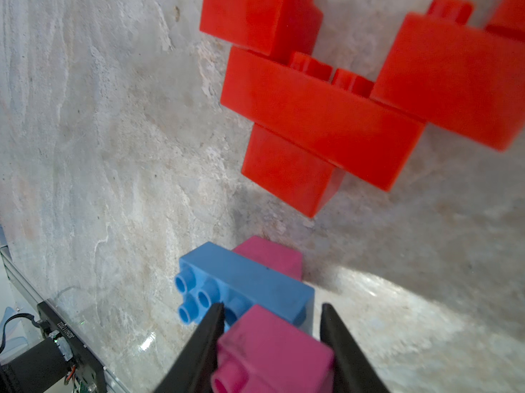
### Robot, is the blue brick at (218, 276) under 6 cm from your finger tips? Return a boolean.
True

### lateral/vertical alignment correction for the red lego at (259, 12)
A rough figure will do.
1 cm left / 10 cm up

